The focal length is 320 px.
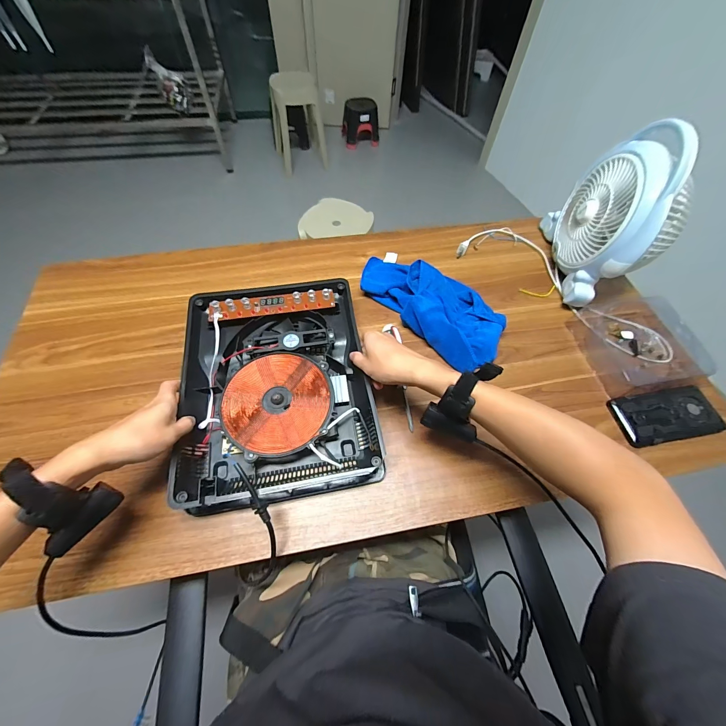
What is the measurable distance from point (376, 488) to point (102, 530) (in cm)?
37.1

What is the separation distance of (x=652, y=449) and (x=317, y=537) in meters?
0.53

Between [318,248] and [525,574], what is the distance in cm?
70.7

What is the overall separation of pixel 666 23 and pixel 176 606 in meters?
2.20

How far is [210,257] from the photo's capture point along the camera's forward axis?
66.7 centimetres

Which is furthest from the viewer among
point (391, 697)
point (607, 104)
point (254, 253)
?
point (607, 104)

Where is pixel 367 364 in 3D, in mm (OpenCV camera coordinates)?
(6, 2, 436)

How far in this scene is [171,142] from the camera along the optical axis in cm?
201.8

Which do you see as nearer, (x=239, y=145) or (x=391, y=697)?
(x=391, y=697)

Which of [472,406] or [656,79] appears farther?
[656,79]

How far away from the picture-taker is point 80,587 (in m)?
0.40

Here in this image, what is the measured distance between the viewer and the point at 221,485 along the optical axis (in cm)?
42.3

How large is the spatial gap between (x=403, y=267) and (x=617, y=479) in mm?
496

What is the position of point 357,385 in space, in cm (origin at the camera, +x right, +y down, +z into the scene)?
(-0.8, 3.4, 48.7)

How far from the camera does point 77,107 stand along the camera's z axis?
184.9 cm

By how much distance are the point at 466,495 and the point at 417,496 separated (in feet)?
0.23

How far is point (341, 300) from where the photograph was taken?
1.885 ft

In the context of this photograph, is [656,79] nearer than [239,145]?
Yes

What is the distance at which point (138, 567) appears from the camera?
1.314 feet

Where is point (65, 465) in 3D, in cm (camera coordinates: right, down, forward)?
(-29.0, 10.0, 30.8)

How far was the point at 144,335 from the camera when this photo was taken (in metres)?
0.57

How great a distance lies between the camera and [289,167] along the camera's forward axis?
6.627 ft

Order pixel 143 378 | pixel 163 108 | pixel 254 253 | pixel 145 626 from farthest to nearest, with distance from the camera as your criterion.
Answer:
pixel 163 108 → pixel 254 253 → pixel 143 378 → pixel 145 626
